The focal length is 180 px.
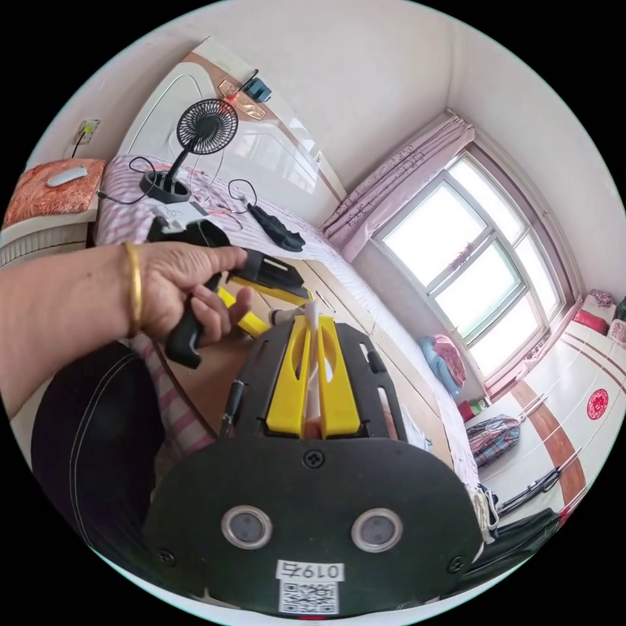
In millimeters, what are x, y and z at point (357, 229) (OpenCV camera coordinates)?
(788, -1624, 2979)

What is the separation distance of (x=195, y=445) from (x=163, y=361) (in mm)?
174

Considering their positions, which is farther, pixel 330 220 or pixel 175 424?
pixel 330 220

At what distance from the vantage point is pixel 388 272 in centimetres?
314.9

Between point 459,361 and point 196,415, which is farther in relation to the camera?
point 459,361

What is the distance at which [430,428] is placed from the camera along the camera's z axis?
0.92 metres

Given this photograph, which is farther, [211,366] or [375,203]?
[375,203]

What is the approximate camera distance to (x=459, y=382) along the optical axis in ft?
7.83

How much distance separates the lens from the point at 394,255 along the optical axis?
11.029 feet

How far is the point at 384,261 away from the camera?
10.249ft

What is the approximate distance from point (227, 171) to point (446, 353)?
356.6 centimetres

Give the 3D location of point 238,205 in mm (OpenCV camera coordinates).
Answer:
(-538, -847, 1130)

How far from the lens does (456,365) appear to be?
7.980 feet

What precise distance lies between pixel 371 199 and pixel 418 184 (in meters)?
0.95

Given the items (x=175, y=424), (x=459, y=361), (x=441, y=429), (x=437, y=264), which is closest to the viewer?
(x=175, y=424)

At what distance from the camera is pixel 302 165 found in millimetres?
1662

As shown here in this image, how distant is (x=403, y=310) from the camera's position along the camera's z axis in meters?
3.21

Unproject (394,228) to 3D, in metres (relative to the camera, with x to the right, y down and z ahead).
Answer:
(1.679, -1.884, 3.276)

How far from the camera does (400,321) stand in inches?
127.20

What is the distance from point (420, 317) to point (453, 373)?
1192 mm

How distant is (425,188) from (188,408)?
180.23 inches

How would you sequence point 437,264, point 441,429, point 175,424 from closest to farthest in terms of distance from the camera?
point 175,424 < point 441,429 < point 437,264

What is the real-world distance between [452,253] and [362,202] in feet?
6.91
